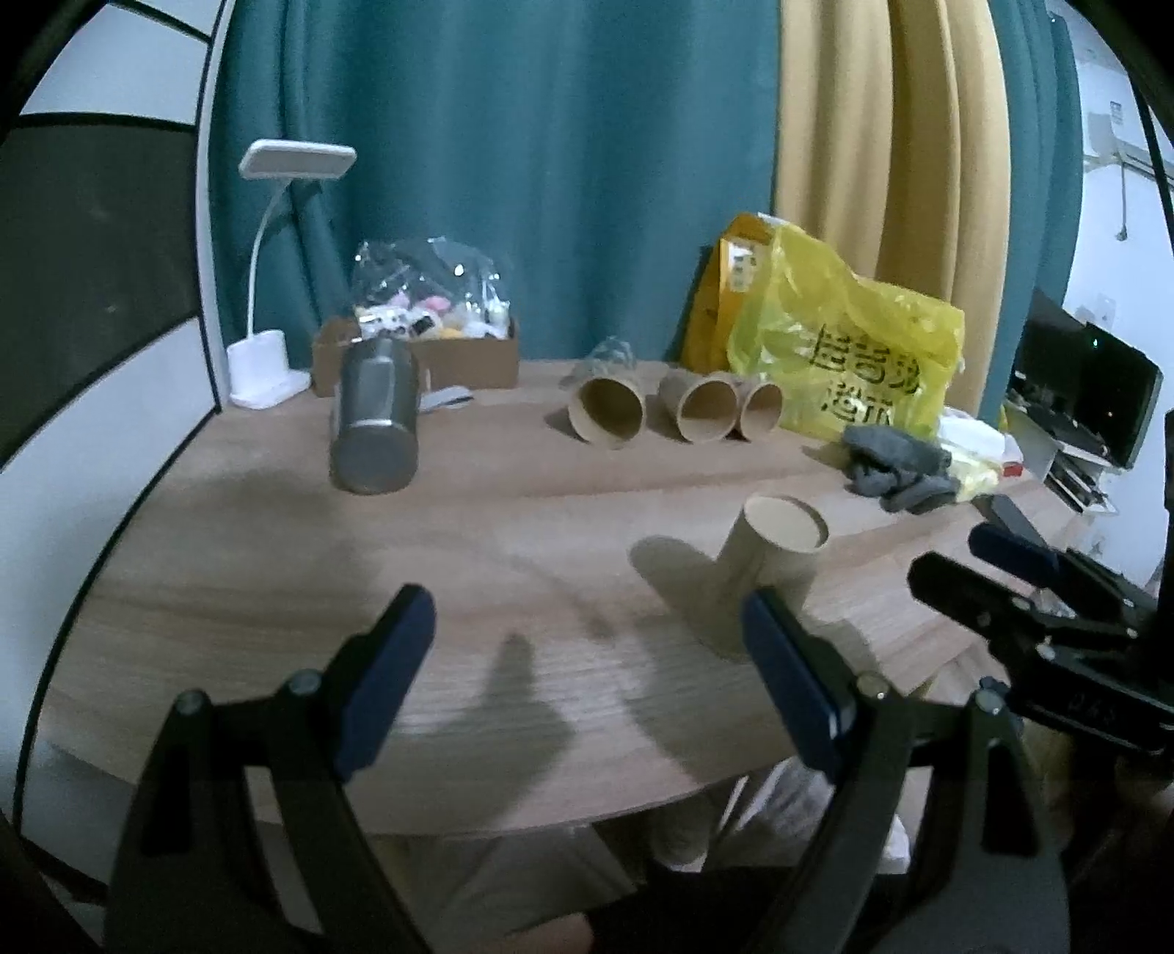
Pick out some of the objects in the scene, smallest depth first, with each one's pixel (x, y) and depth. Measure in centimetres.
brown cardboard tube: [775, 543]; 20.8 cm
dark gray bottle: [373, 448]; 31.2 cm
white desk lamp: [261, 377]; 45.3 cm
brown cardboard tube: [607, 411]; 46.4 cm
yellow plastic bag: [842, 348]; 49.5 cm
brown cardboard tube: [703, 409]; 49.6 cm
brown cardboard tube: [760, 402]; 49.6 cm
clear plastic bag: [439, 287]; 51.0 cm
clear plastic bag: [613, 357]; 51.9 cm
cardboard box: [487, 362]; 52.1 cm

